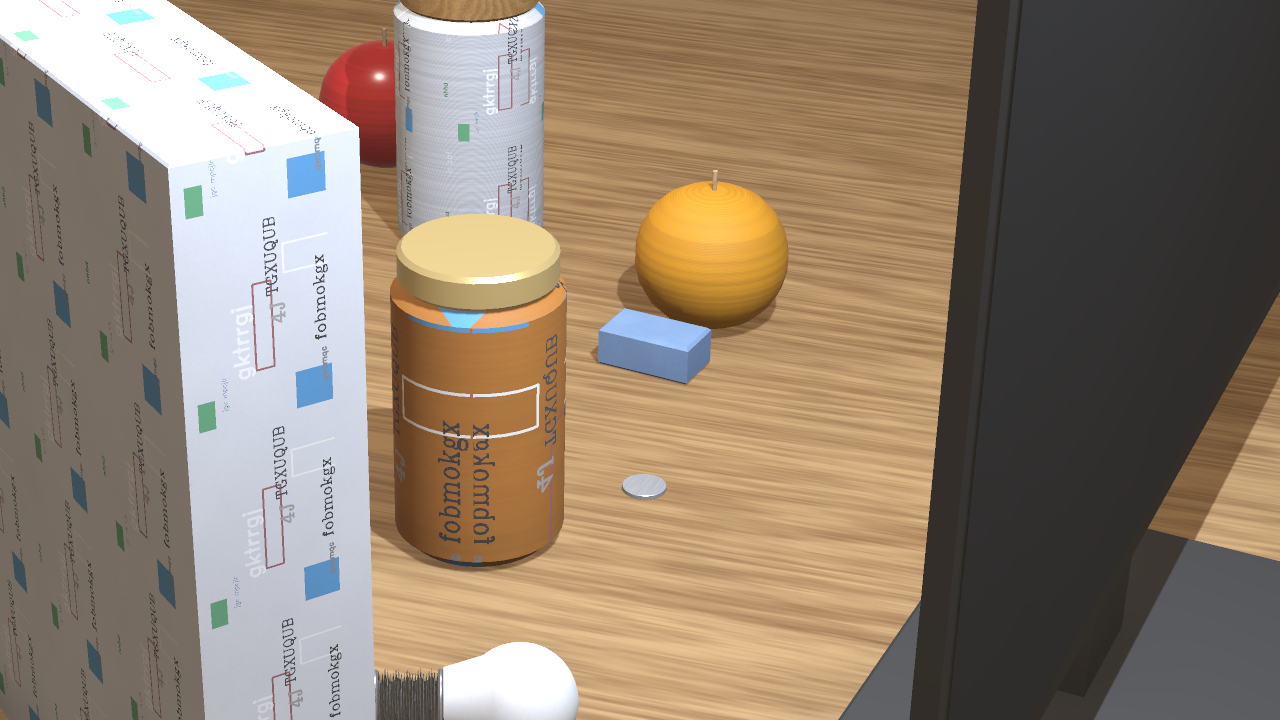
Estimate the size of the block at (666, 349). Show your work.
True size: about 5.5 cm
Edges: (599, 333), (709, 359)
Size in pixels = sqrt((709 - 599)^2 + (359 - 333)^2) = 113 px
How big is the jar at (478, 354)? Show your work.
True size: about 14.6 cm
Edges: (478, 214), (478, 566)
Size in pixels = 566 - 214 = 352 px
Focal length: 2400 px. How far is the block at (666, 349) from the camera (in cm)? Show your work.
Distance from the camera = focal length * true size / size in pixels = 2400 * 5.5 / 113 = 116.8 cm
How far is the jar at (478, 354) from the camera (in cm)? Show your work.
Distance from the camera = focal length * true size / size in pixels = 2400 * 14.6 / 352 = 99.5 cm
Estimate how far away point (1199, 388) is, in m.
0.945
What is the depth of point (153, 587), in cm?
72.8
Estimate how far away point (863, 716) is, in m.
0.902
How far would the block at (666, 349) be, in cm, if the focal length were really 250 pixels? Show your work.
Distance from the camera = focal length * true size / size in pixels = 250 * 5.5 / 113 = 12.2 cm
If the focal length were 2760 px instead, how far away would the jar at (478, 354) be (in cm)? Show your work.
Distance from the camera = focal length * true size / size in pixels = 2760 * 14.6 / 352 = 114.5 cm
